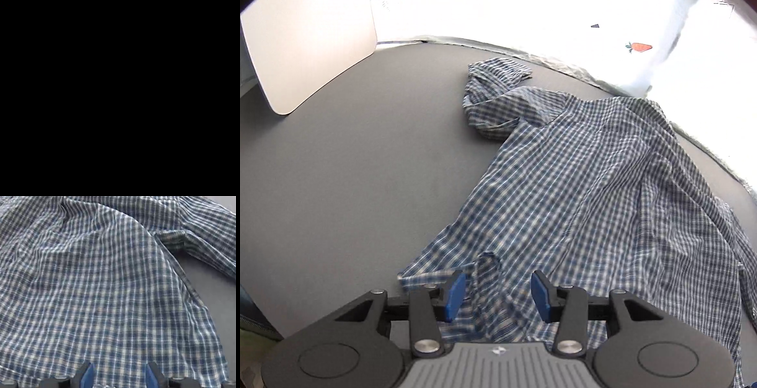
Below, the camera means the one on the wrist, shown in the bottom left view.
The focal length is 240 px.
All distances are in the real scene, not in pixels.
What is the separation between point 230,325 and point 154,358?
11.2cm

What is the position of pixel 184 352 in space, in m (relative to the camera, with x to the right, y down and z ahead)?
(0.072, 0.065, 0.248)

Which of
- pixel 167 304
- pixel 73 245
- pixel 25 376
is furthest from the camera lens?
pixel 73 245

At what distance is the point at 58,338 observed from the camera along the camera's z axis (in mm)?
275

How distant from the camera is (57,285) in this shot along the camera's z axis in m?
0.330

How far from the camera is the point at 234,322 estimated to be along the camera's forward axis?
28.3 centimetres

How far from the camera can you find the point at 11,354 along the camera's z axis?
0.830ft

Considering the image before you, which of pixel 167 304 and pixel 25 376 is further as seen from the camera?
pixel 167 304

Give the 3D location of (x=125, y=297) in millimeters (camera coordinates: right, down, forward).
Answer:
(10, 7, 299)

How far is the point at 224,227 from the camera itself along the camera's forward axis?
0.348 metres

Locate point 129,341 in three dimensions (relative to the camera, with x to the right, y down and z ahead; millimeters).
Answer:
(13, 55, 267)

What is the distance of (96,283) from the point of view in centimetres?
32.4

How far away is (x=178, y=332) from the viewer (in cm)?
25.7

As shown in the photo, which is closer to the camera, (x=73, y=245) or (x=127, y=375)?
(x=127, y=375)

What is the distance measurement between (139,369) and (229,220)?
270 millimetres

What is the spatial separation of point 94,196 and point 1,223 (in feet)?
0.587

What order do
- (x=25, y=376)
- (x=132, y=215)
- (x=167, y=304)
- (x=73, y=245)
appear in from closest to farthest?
1. (x=25, y=376)
2. (x=167, y=304)
3. (x=73, y=245)
4. (x=132, y=215)

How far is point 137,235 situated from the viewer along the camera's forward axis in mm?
318

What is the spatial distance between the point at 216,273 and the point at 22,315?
0.277 metres

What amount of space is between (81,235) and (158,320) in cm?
19.7

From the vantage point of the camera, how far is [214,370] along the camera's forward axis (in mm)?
232

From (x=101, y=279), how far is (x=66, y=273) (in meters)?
0.054
